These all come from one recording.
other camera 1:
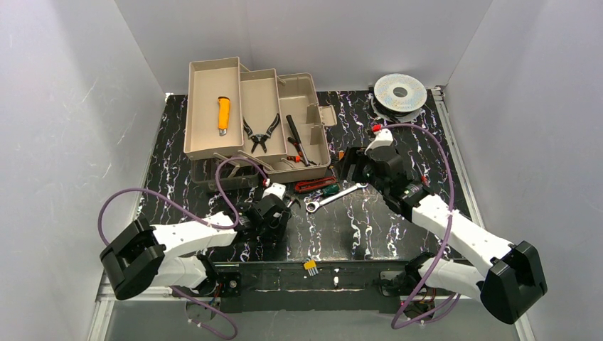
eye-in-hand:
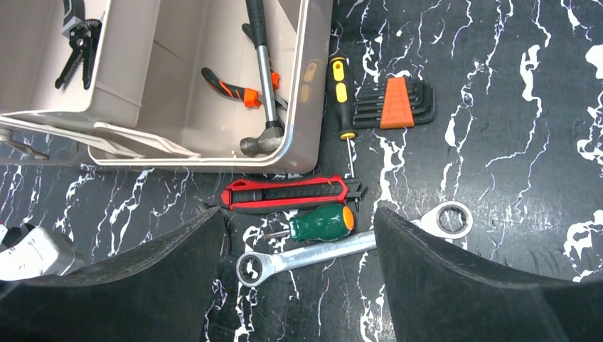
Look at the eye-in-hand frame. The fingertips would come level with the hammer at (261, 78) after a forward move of 215 mm.
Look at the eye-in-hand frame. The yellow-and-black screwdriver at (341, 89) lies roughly 194 mm from the fingertips.
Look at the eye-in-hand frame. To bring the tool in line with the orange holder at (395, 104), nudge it right.
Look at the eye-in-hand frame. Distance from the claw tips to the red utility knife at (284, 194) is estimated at 171 mm.
